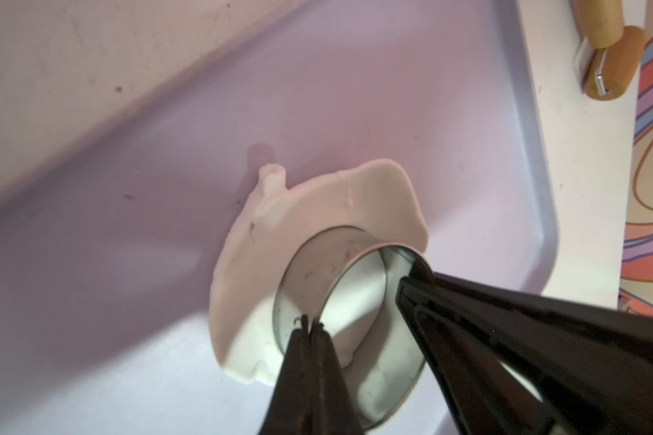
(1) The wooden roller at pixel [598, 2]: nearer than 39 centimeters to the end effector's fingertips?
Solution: Yes
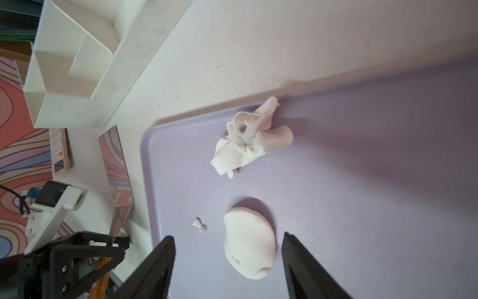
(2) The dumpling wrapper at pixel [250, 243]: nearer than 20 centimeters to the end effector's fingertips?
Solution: Yes
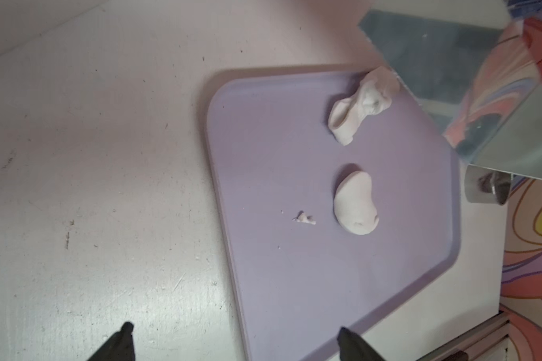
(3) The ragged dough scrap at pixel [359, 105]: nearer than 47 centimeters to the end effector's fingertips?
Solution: Yes
